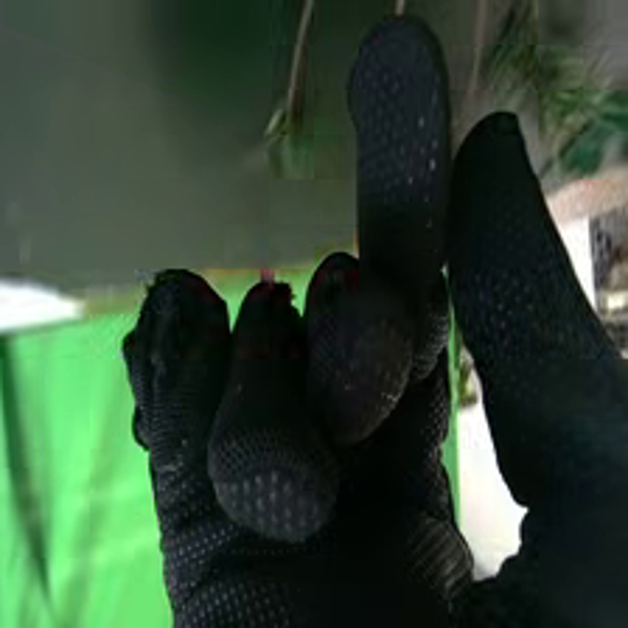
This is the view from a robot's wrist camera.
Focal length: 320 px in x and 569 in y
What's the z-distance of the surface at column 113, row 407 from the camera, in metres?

1.125

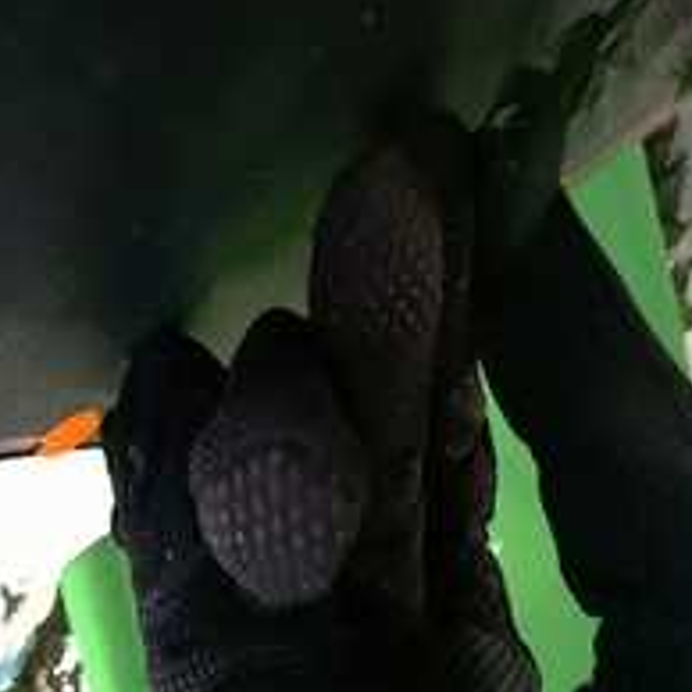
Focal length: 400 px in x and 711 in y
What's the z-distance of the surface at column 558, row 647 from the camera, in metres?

1.328

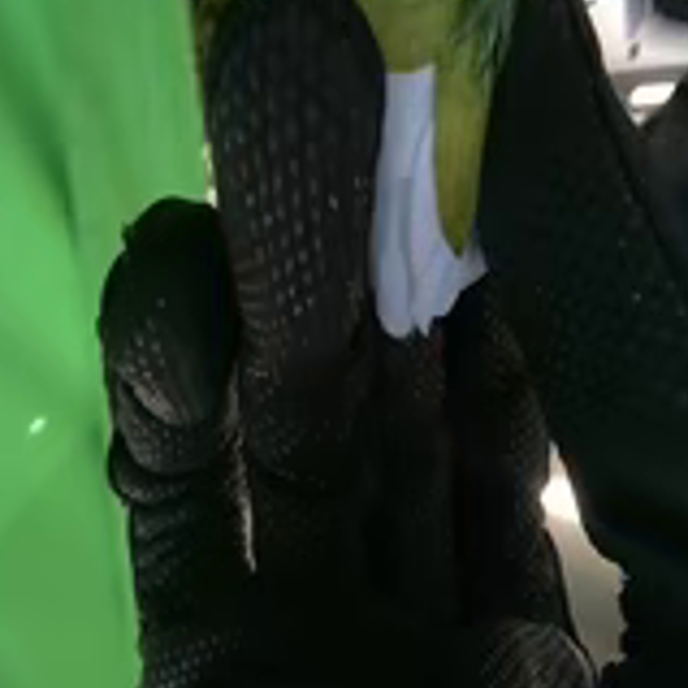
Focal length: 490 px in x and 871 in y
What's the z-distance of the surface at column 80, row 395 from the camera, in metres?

1.273

